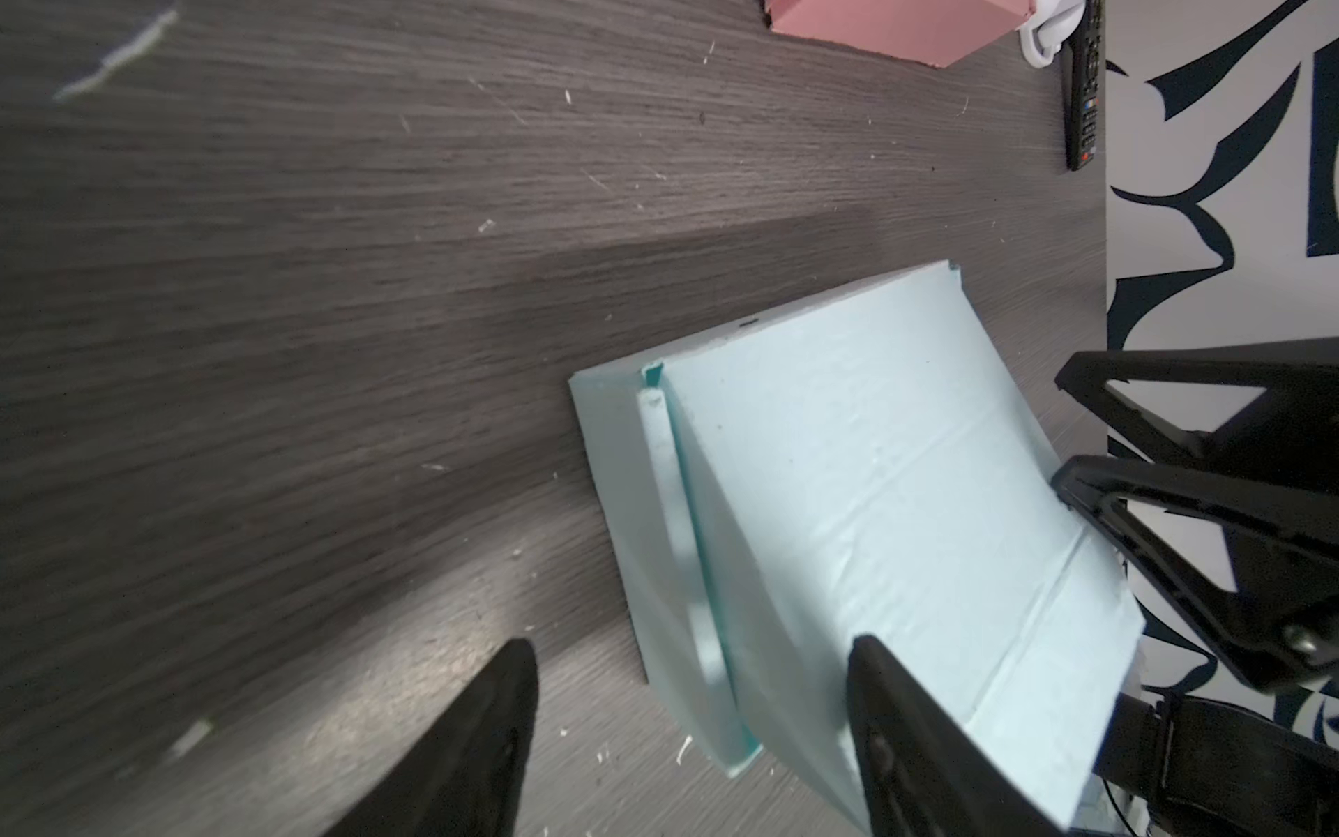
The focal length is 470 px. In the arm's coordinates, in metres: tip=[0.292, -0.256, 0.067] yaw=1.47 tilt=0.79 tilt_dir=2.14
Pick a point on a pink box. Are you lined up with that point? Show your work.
Pink box: at (932, 33)
Spot straight below the gripper: (572, 588)
Offset right in the picture: about 0.165 m
Offset up in the picture: about 0.207 m
Picture right, in the arm's axes = (cos(yaw), sin(yaw)) = (cos(1.47), sin(1.47)) = (0.101, 0.995)
Picture up, in the arm's axes = (-sin(yaw), cos(yaw)) = (-0.995, 0.101)
Move = offset right * picture right + offset up * picture up = 0.165 * (0.101, 0.995) + 0.207 * (-0.995, 0.101) = (-0.189, 0.185) m
New position = tip + move = (0.292, -0.256) + (-0.189, 0.185) = (0.103, -0.071) m
Distance to move = sqrt((-0.189)^2 + 0.185^2) = 0.264 m
Lined up (within 0.02 m)? 0.264 >= 0.02, so no
